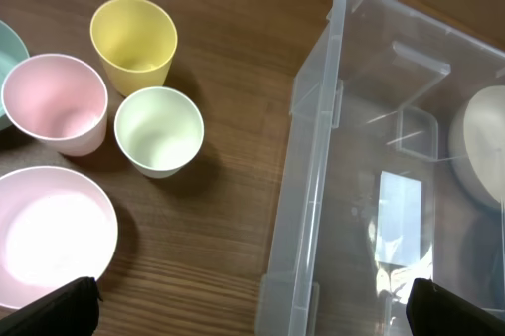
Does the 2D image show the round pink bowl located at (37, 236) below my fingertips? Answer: no
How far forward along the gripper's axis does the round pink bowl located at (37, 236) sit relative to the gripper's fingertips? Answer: ~179 mm
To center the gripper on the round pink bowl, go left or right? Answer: left
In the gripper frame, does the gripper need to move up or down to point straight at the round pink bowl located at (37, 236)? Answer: down
